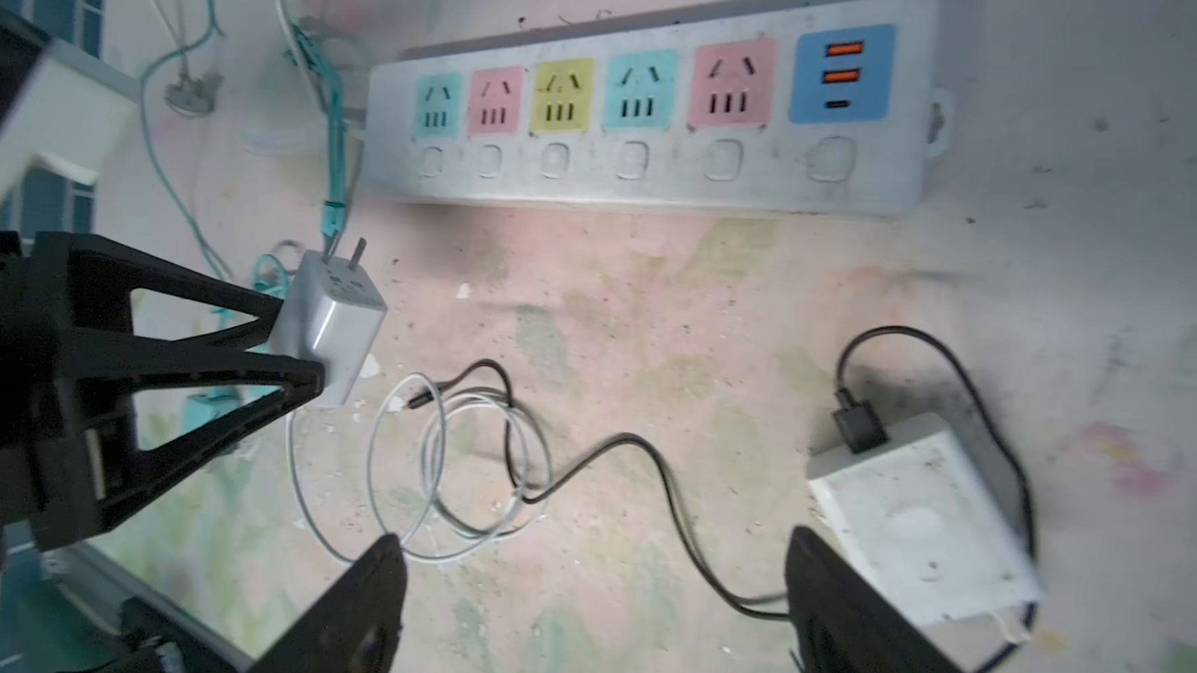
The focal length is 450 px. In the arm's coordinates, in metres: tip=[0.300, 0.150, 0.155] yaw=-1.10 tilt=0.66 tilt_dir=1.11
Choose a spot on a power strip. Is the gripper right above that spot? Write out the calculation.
Power strip: pixel (768, 111)
Where the gripper would land: (709, 415)
Error right in the image: about 0.030 m
Error up in the image: about 0.126 m
Image right, in the arm's axes = (cos(yaw), sin(yaw)) = (cos(-1.10), sin(-1.10)) = (0.454, -0.891)
Image up, in the arm's axes = (-sin(yaw), cos(yaw)) = (0.891, 0.454)
Move = error right * image right + error up * image up = 0.030 * (0.454, -0.891) + 0.126 * (0.891, 0.454) = (0.126, 0.030) m
Target = tip + move = (0.300, 0.150) + (0.126, 0.030) = (0.426, 0.180) m
Length of the move = sqrt(0.126^2 + 0.030^2) = 0.130 m
Lined up (within 0.02 m)? 0.130 >= 0.02, so no
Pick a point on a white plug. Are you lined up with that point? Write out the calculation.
White plug: pixel (333, 307)
Where the gripper would land: (709, 415)
Error right in the image: about -0.131 m
Error up in the image: about 0.047 m
Image right, in the arm's axes = (cos(yaw), sin(yaw)) = (cos(-1.10), sin(-1.10)) = (0.454, -0.891)
Image up, in the arm's axes = (-sin(yaw), cos(yaw)) = (0.891, 0.454)
Move = error right * image right + error up * image up = -0.131 * (0.454, -0.891) + 0.047 * (0.891, 0.454) = (-0.018, 0.138) m
Target = tip + move = (0.300, 0.150) + (-0.018, 0.138) = (0.282, 0.288) m
Length of the move = sqrt((-0.018)^2 + 0.138^2) = 0.139 m
Lined up (within 0.02 m)? 0.139 >= 0.02, so no
